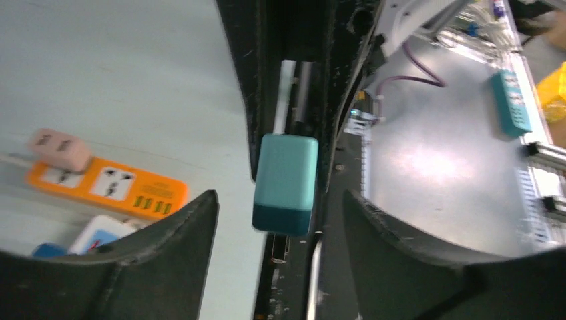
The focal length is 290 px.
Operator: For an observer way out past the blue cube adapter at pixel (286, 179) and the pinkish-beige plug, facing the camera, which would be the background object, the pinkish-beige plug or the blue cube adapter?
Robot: The blue cube adapter.
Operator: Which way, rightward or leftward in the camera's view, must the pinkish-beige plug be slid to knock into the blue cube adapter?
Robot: Rightward.
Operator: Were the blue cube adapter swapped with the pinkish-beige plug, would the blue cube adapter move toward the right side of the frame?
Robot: No.
